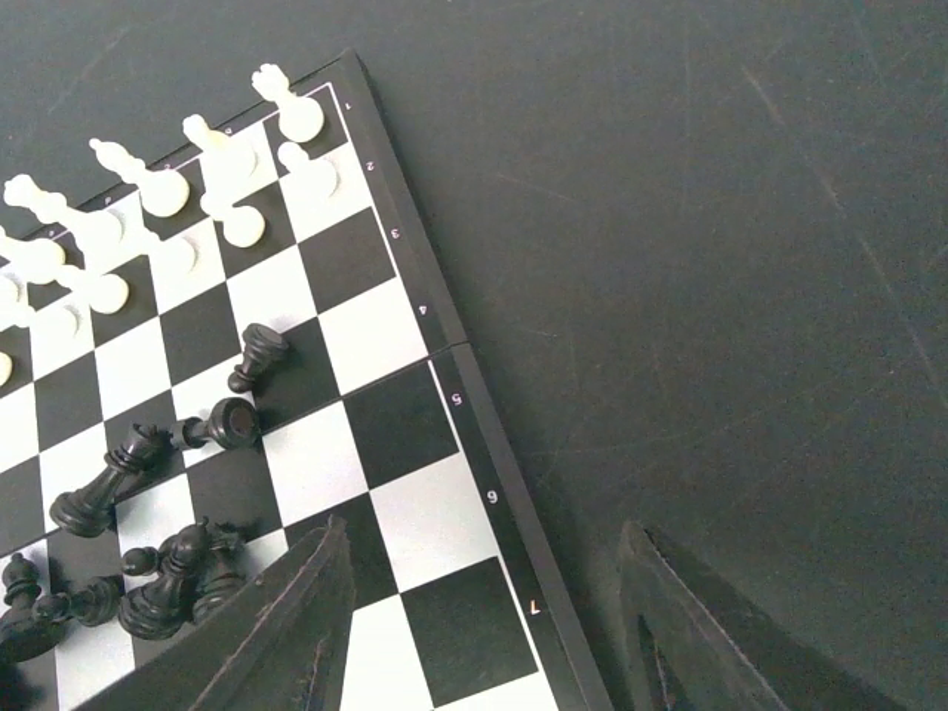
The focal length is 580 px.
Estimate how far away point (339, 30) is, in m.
0.26
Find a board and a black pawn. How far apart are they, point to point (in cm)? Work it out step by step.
Board: at (382, 437), depth ≈ 18.3 cm
Black pawn: at (264, 347), depth ≈ 19.1 cm
Offset in the image plane ≈ 5.0 cm
Depth offset = 19.1 − 18.3 = 0.8 cm
Distance = √(offset in the image plane² + depth offset²) = √(5.0² + 0.8²) = 5.1 cm
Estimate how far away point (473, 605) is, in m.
0.16
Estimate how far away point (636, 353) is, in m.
0.18
